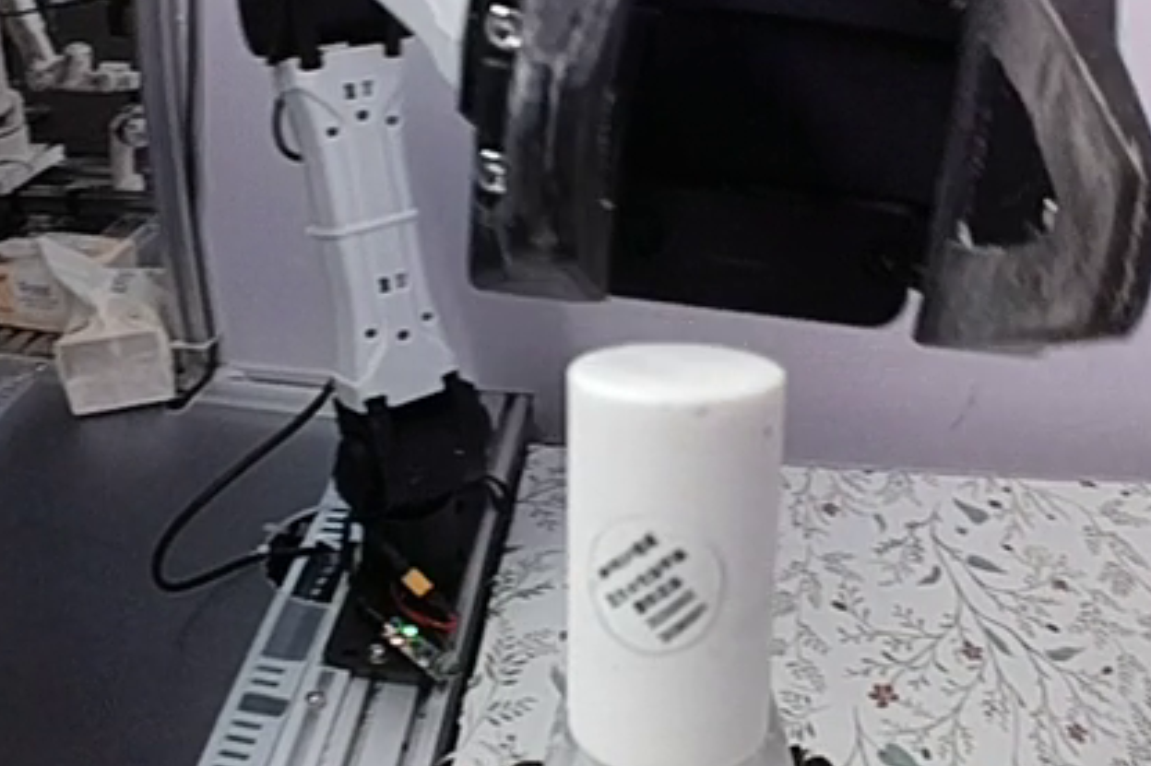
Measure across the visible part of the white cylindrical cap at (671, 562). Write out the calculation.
Physical span ≈ 1.4 cm
Endpoints: (571, 562), (773, 562)
Apparent span = 773 - 571 = 202 px
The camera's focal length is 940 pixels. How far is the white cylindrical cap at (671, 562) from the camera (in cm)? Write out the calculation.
Distance from the camera = focal length × physical span / apparent span = 940 × 1.4 / 202 = 6.5 cm
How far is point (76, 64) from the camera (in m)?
1.030
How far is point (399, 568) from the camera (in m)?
0.513
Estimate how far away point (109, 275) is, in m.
0.729
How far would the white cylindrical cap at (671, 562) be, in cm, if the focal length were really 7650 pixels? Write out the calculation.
Distance from the camera = focal length × physical span / apparent span = 7650 × 1.4 / 202 = 53.0 cm
